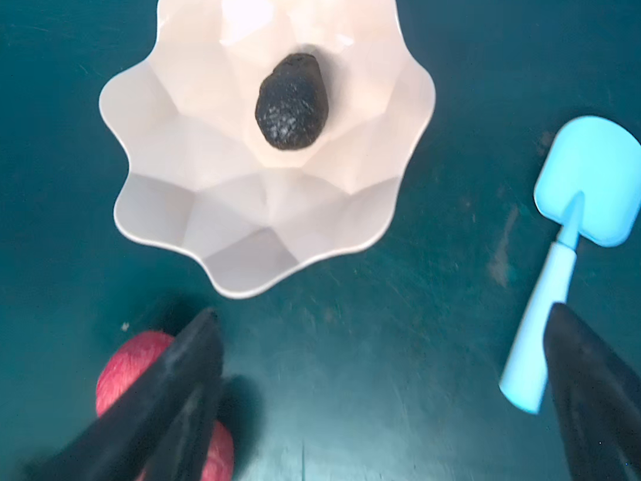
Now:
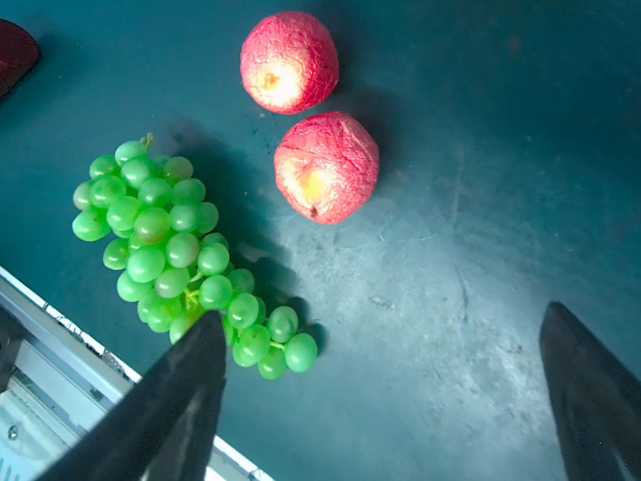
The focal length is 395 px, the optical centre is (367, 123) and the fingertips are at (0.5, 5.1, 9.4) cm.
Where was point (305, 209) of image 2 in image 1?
out of view
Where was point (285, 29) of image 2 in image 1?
[135, 366]
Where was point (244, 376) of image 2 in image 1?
out of view
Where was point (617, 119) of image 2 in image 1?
[405, 363]
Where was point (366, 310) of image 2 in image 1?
out of view
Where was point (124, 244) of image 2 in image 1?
out of view
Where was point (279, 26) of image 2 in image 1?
[130, 364]
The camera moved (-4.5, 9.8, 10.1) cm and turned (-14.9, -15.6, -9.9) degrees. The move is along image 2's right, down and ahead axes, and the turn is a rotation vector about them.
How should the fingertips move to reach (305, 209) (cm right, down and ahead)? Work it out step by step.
Same point in image 1: out of view, so can't triangulate
Depth ≈ 21.2 cm
Right of the camera ≈ -3.3 cm
Down from the camera ≈ 4.3 cm
From the fingertips = (right, down, depth) − fingertips = (-3.3, 4.3, 21.2) − (0.5, 5.1, 9.4) = (-3.8, -0.8, 11.8) cm
Between the fingers? no
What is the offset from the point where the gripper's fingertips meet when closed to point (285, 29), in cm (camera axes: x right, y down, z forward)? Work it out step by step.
Same point in image 1: (135, 366)
Lens distortion: small, but non-square pixels can throw off triangulation
Depth ≈ 22.2 cm
Right of the camera ≈ -4.6 cm
Down from the camera ≈ -5.0 cm
From the fingertips = (right, down, depth) − fingertips = (-4.6, -5.0, 22.2) − (0.5, 5.1, 9.4) = (-5.1, -10.1, 12.8) cm
Between the fingers? no
